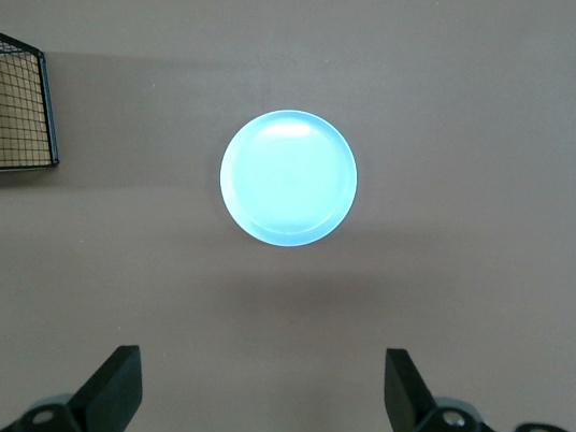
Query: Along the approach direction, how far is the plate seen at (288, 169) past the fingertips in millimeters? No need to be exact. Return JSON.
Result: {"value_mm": 421}
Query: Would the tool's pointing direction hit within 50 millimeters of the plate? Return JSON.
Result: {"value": false}
